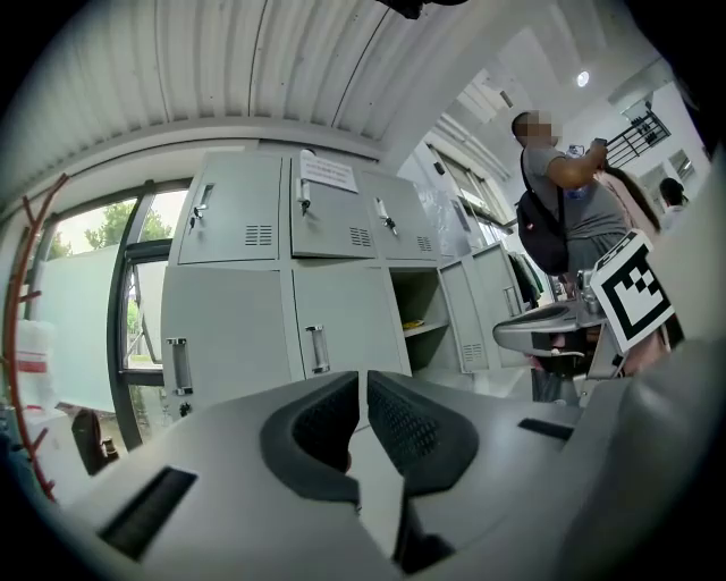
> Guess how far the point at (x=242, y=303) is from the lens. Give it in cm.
32.8
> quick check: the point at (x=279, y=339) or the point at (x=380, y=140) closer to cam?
point at (x=279, y=339)
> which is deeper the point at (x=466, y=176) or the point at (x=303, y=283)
point at (x=466, y=176)
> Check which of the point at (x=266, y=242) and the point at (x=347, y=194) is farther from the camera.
point at (x=347, y=194)
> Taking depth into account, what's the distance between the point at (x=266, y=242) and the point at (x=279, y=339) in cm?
25.2
